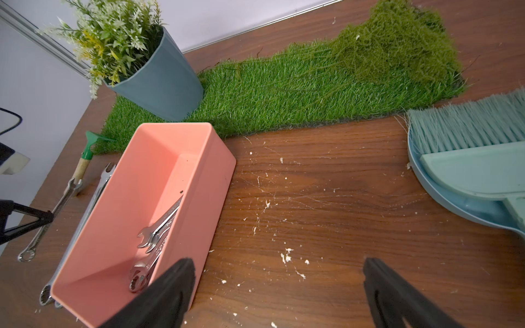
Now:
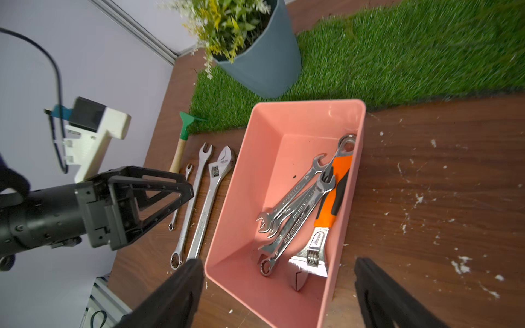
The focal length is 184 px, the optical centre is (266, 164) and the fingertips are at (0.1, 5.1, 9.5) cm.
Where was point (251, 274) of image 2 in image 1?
[120, 292]
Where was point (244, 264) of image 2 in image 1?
[116, 283]
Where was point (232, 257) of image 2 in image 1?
[97, 277]
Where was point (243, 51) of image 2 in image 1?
[127, 77]
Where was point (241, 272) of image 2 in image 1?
[108, 291]
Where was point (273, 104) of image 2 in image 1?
[155, 124]
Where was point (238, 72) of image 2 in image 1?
[130, 96]
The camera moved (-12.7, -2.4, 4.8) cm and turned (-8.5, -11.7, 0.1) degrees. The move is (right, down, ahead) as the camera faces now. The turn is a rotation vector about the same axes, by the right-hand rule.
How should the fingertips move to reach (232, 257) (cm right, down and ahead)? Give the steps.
Same point in image 1: (97, 277)
Lens distortion: small
Without the rotation = (97, 277) rotated by (8.5, 11.7, -0.1) degrees = (164, 230)
Shift in x = 164 - 232 = -68 px
Pixels from centre = 164 - 266 = -102 px
Depth = (focal length · move right - pixels from centre · move ahead) / shift = (184 · (-12.7) - (-102) · 4.8) / (-68) = (-2336.8 - (-489.6)) / (-68) = -1847.2 / (-68) = 27.2 cm
Right of the camera ≈ -5.1 cm
Down from the camera ≈ 12.9 cm
From the fingertips = (right, down, depth) - fingertips = (-5.1, 12.9, 27.2) - (0.1, 5.1, 9.5) = (-5.2, 7.8, 17.7) cm
Would the fingertips close on that exact spot? no
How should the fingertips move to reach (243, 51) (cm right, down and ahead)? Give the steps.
Same point in image 1: (127, 77)
Lens distortion: small
Without the rotation = (127, 77) rotated by (8.5, 11.7, -0.1) degrees = (171, 55)
Shift in x = 171 - 243 = -72 px
Pixels from centre = 171 - 266 = -95 px
Depth = (focal length · move right - pixels from centre · move ahead) / shift = (184 · (-12.7) - (-95) · 4.8) / (-72) = (-2336.8 - (-456)) / (-72) = -1880.8 / (-72) = 26.1 cm
Right of the camera ≈ -3.3 cm
Down from the camera ≈ -15.0 cm
From the fingertips = (right, down, depth) - fingertips = (-3.3, -15.0, 26.1) - (0.1, 5.1, 9.5) = (-3.4, -20.1, 16.6) cm
Would the fingertips close on that exact spot? no
